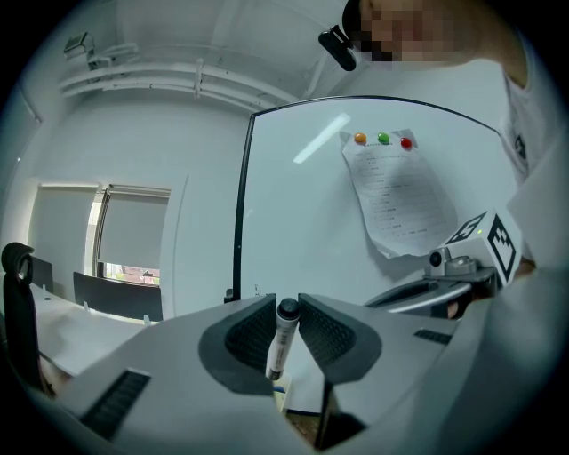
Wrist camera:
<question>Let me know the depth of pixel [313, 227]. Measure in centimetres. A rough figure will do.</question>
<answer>25 centimetres from the camera.</answer>
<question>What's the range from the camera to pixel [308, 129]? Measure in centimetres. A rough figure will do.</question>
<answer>It's roughly 30 centimetres from the lens.</answer>
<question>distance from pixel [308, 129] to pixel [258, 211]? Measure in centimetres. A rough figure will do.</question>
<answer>It comes to 25 centimetres.</answer>
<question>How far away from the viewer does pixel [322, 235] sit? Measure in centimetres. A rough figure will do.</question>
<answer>Its depth is about 25 centimetres.</answer>
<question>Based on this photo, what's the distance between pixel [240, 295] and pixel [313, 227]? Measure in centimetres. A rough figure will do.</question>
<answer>Looks like 21 centimetres.</answer>
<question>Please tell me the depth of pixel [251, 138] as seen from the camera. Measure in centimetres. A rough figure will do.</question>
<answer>Somewhere near 35 centimetres.</answer>
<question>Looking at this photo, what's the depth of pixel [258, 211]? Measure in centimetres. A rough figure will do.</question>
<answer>I'd estimate 29 centimetres.</answer>
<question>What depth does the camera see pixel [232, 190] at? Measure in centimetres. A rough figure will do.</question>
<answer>That's 105 centimetres.</answer>
